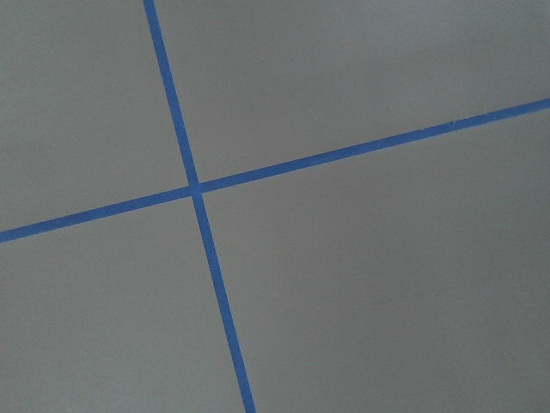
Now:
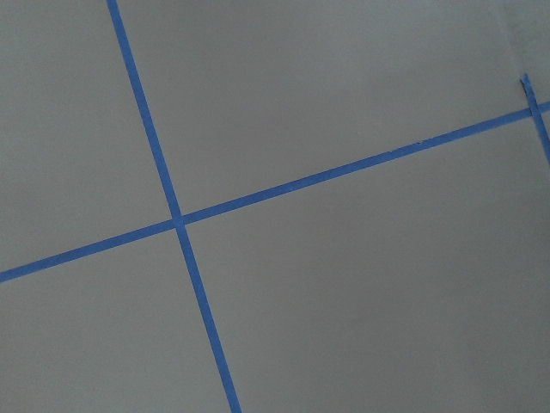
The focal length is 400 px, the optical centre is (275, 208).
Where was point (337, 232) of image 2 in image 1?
[360, 211]
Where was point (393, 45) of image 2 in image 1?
[433, 16]
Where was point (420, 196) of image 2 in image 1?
[450, 179]
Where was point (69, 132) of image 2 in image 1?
[83, 86]
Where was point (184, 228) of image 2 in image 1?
[201, 196]
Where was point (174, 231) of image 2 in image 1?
[190, 198]
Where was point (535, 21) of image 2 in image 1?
out of view
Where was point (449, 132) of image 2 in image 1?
[485, 114]
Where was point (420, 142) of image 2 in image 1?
[454, 122]
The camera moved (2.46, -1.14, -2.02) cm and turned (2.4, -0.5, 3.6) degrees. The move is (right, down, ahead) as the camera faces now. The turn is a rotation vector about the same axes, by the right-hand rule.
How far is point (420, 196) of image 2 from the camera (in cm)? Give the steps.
Same point in image 1: (450, 179)
Lens distortion: small
Without the rotation = (450, 179) rotated by (-2.4, 0.5, -3.6) degrees = (452, 185)
Shift in x = 452 - 420 = 32 px
Pixels from centre = 452 - 275 = 177 px
Depth = (focal length * move right - pixels from centre * move ahead) / shift = (400 * 2.46 - 177 * (-2.02)) / 32 = (984 - (-357.54)) / 32 = 1341.54 / 32 = 41.9 cm
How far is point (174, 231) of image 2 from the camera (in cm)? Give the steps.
Same point in image 1: (190, 198)
Lens distortion: small
Without the rotation = (190, 198) rotated by (-2.4, 0.5, -3.6) degrees = (194, 220)
Shift in x = 194 - 174 = 20 px
Pixels from centre = 194 - 275 = -81 px
Depth = (focal length * move right - pixels from centre * move ahead) / shift = (400 * 2.46 - (-81) * (-2.02)) / 20 = (984 - 163.62) / 20 = 820.38 / 20 = 41.0 cm
